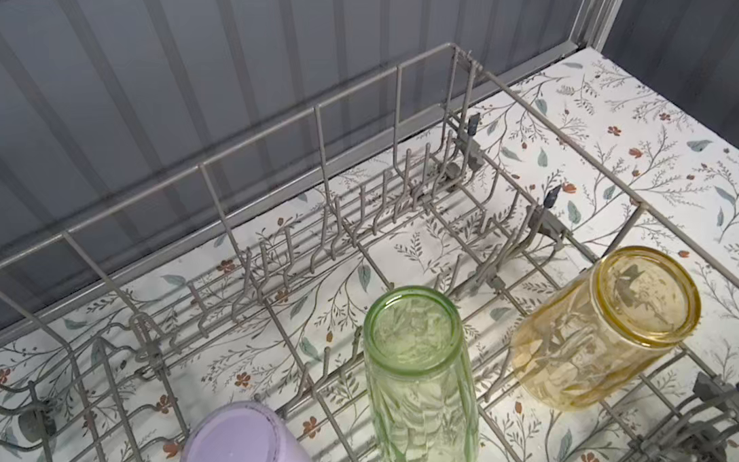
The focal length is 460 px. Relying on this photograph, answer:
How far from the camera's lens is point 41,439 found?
1.213ft

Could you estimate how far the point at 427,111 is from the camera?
638 mm

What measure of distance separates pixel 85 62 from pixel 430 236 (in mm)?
361

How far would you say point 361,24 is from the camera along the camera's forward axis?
49.8 centimetres

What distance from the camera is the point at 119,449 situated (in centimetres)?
39.7

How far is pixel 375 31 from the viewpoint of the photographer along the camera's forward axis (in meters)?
0.516

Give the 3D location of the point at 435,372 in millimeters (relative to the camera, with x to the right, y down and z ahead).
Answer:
(36, 75, 255)

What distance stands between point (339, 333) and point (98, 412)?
0.238 m

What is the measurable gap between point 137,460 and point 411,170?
40.6 centimetres

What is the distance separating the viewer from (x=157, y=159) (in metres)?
0.464

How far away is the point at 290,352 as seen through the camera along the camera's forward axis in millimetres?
444

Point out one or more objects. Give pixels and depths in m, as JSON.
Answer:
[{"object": "green tumbler", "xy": [422, 392], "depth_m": 0.262}, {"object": "amber tumbler", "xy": [597, 337], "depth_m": 0.285}]

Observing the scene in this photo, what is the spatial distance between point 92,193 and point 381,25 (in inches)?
13.63

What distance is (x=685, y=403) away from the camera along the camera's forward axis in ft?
1.238

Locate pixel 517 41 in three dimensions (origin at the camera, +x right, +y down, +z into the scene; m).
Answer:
(0.210, -0.251, 0.668)

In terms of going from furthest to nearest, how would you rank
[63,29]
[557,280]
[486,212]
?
[486,212]
[557,280]
[63,29]

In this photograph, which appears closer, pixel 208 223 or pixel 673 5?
pixel 208 223

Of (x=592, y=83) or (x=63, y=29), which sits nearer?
(x=63, y=29)
